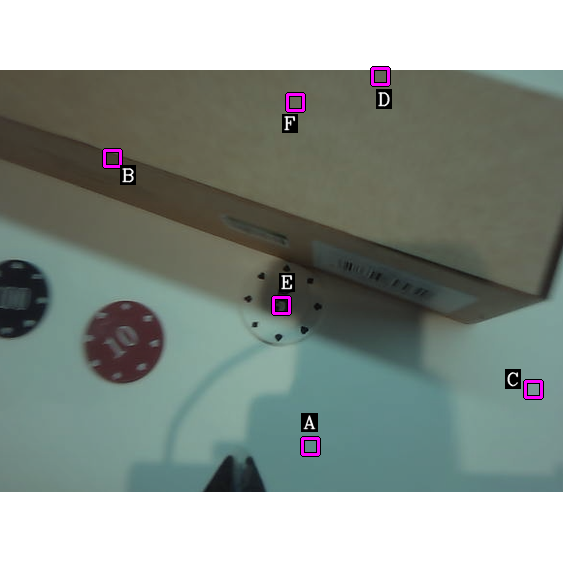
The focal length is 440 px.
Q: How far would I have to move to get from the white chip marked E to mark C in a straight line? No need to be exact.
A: 113 mm
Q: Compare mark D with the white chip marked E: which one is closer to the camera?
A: Mark D
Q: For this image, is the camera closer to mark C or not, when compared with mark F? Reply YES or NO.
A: NO
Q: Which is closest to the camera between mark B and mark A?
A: Mark B
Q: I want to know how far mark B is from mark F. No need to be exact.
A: 66 mm
